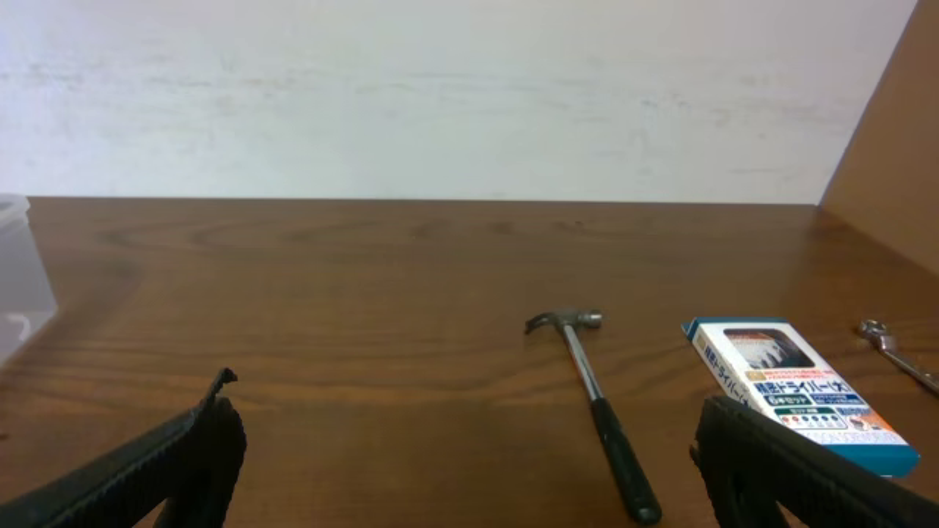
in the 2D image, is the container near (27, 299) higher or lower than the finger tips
Higher

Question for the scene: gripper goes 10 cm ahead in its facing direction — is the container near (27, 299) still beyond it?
Yes

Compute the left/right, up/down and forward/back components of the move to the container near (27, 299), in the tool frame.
Left by 32.9 cm, down by 10.1 cm and forward by 23.4 cm

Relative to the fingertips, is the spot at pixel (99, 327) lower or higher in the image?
Higher

